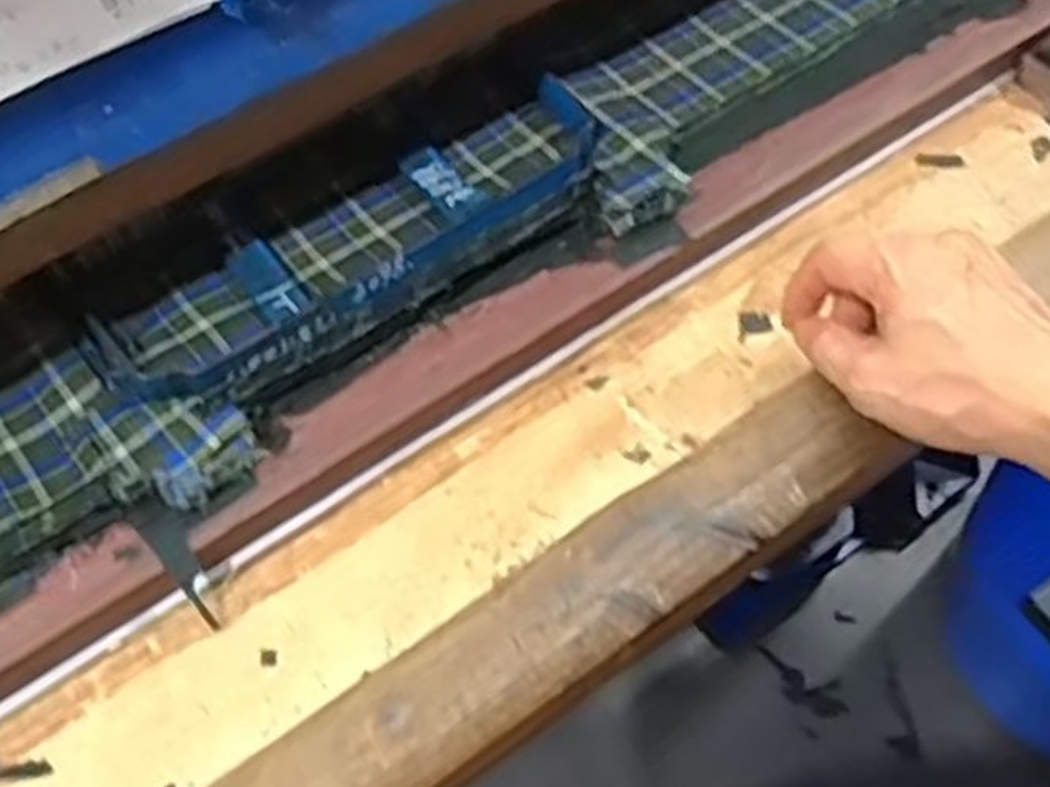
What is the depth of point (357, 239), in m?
0.522
